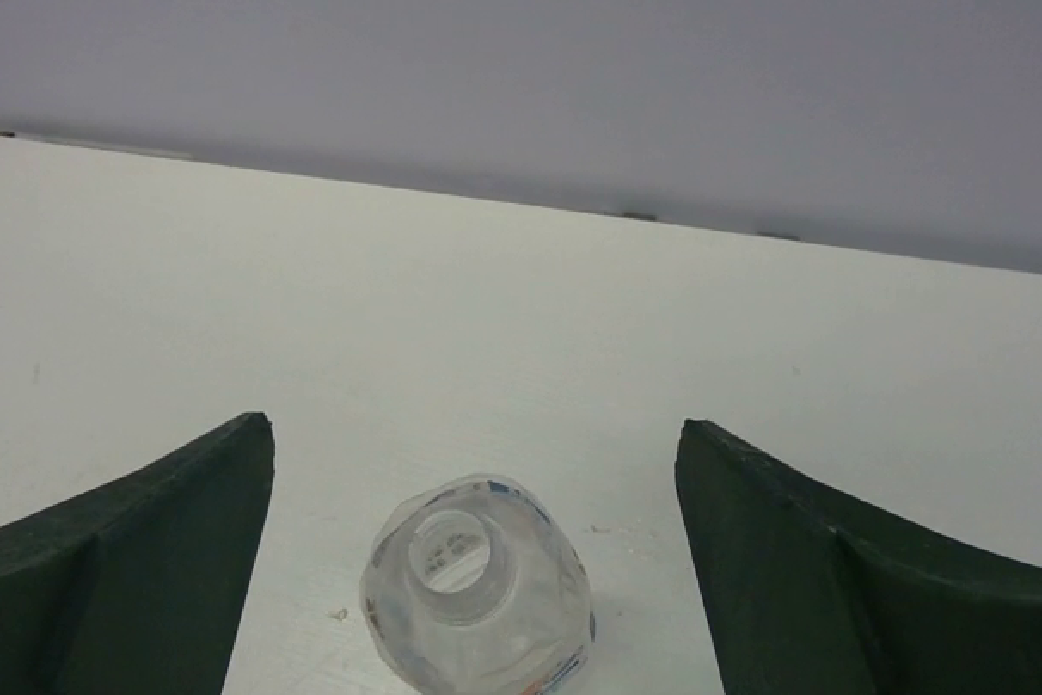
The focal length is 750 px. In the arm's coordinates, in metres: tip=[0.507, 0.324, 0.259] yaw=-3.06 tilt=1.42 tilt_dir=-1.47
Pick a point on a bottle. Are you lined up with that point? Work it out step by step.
Bottle: at (475, 582)
Going straight down, the gripper lands at: (510, 532)
Offset right in the image ≈ -0.010 m
Offset up in the image ≈ -0.013 m
Image right, in the arm's axes = (cos(yaw), sin(yaw)) = (cos(-3.06), sin(-3.06)) = (-0.997, -0.082)
Image up, in the arm's axes = (-sin(yaw), cos(yaw)) = (0.082, -0.997)
Move = offset right × image right + offset up × image up = -0.010 × (-0.997, -0.082) + (-0.013) × (0.082, -0.997) = (0.009, 0.014) m
Goal = tip + move = (0.507, 0.324) + (0.009, 0.014) = (0.516, 0.338) m
Distance to move = √(0.009² + 0.014²) = 0.017 m
Lined up (within 0.02 m)? 0.017 < 0.02, so yes
